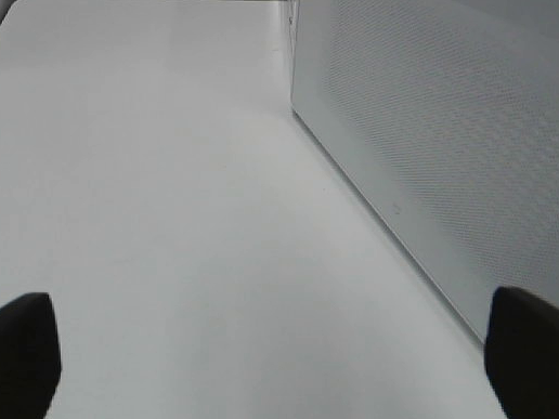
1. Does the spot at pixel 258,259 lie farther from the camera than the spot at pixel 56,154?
No
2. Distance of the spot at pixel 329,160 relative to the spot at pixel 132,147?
Looks like 18.8 cm.
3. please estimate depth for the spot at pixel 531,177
Maybe 29.6 cm.
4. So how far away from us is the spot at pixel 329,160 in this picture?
I'd estimate 50.3 cm.
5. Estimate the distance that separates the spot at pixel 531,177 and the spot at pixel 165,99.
Roughly 37.8 cm.
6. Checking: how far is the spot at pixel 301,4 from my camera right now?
Depth: 45.9 cm.
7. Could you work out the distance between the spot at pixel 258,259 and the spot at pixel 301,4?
Straight line: 22.2 cm.
